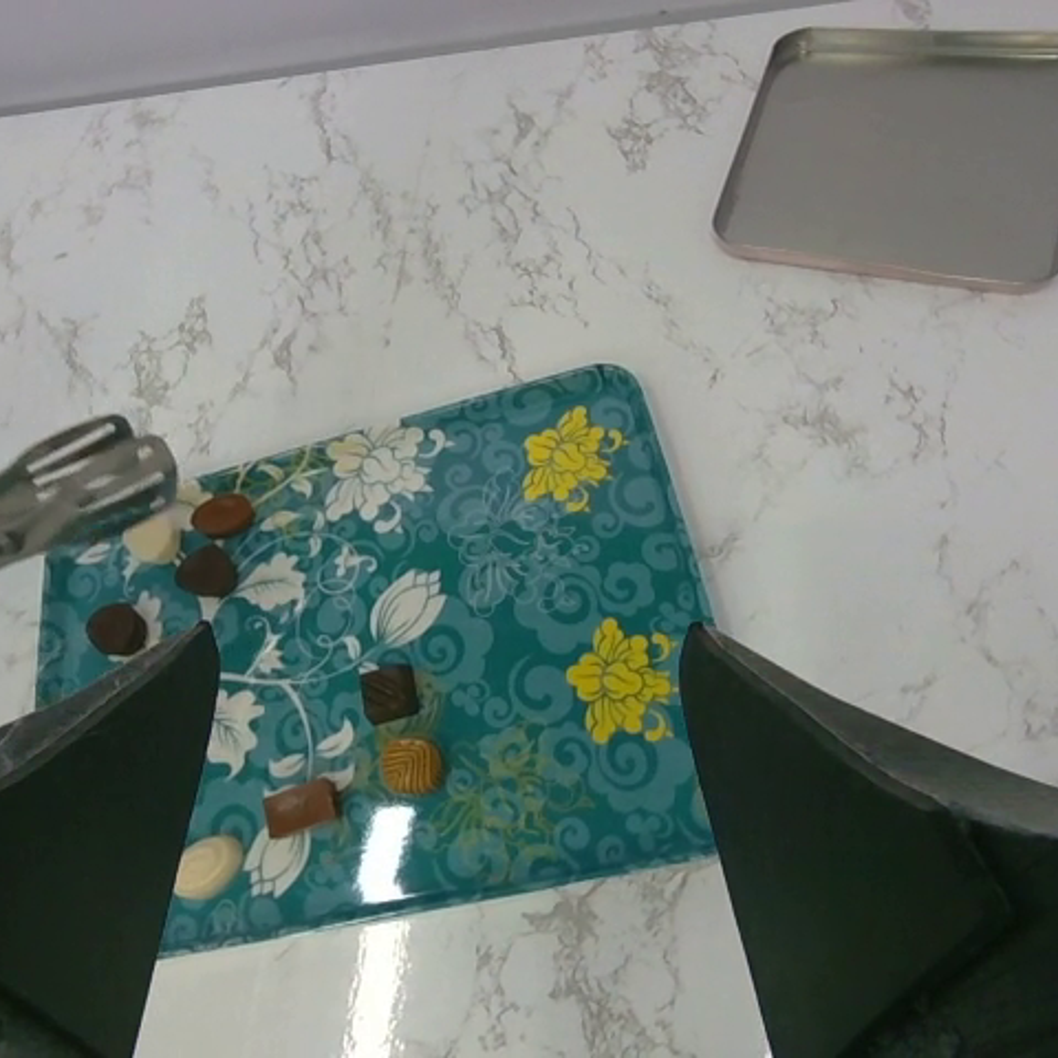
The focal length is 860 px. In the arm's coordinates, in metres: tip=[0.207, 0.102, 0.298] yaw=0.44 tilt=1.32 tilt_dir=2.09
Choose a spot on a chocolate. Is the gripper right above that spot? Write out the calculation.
Chocolate: at (305, 805)
Spot straight below the gripper: (616, 831)
Offset right in the image ≈ -0.148 m
Offset up in the image ≈ 0.014 m
Image right, in the arm's axes = (cos(yaw), sin(yaw)) = (cos(0.44), sin(0.44)) = (0.905, 0.426)
Image up, in the arm's axes = (-sin(yaw), cos(yaw)) = (-0.426, 0.905)
Move = offset right × image right + offset up × image up = -0.148 × (0.905, 0.426) + 0.014 × (-0.426, 0.905) = (-0.140, -0.050) m
Target = tip + move = (0.207, 0.102) + (-0.140, -0.050) = (0.067, 0.052) m
Distance to move = √((-0.140)² + (-0.050)²) = 0.149 m
Lined up (within 0.02 m)? 0.149 ≥ 0.02, so no
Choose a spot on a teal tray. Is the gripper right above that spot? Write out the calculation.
Teal tray: at (490, 541)
Spot straight below the gripper: (616, 831)
Offset right in the image ≈ -0.055 m
Offset up in the image ≈ 0.152 m
Image right, in the arm's axes = (cos(yaw), sin(yaw)) = (cos(0.44), sin(0.44)) = (0.905, 0.426)
Image up, in the arm's axes = (-sin(yaw), cos(yaw)) = (-0.426, 0.905)
Move = offset right × image right + offset up × image up = -0.055 × (0.905, 0.426) + 0.152 × (-0.426, 0.905) = (-0.115, 0.114) m
Target = tip + move = (0.207, 0.102) + (-0.115, 0.114) = (0.092, 0.216) m
Distance to move = √((-0.115)² + 0.114²) = 0.162 m
Lined up (within 0.02 m)? 0.162 ≥ 0.02, so no
